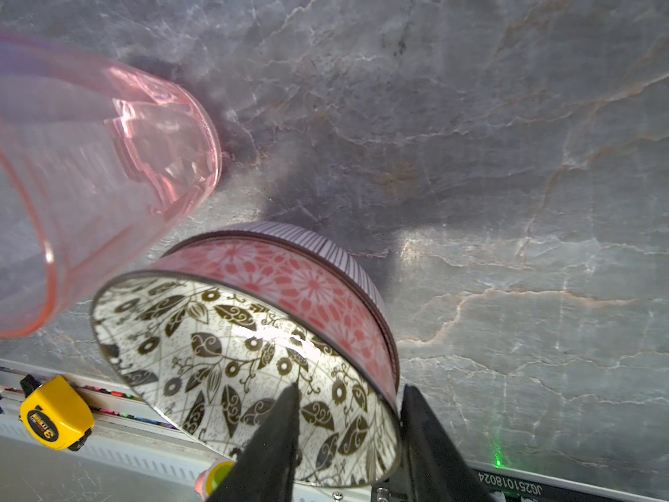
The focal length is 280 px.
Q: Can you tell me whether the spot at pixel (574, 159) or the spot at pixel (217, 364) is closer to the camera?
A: The spot at pixel (574, 159)
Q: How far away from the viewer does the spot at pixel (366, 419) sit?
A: About 4.8 inches
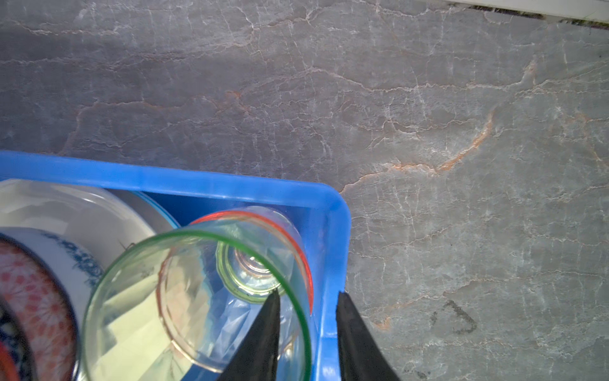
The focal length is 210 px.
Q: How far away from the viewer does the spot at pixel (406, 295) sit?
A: About 8.5 inches
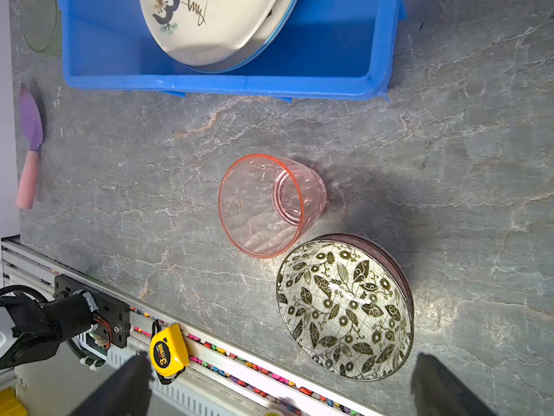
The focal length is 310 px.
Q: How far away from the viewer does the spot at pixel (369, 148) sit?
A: About 11.8 inches
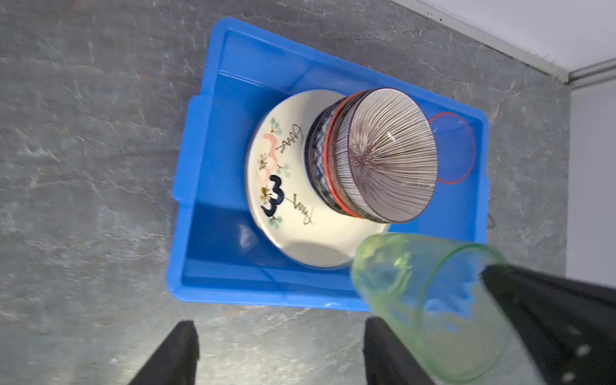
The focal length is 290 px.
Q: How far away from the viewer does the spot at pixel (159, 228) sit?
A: About 12.6 inches
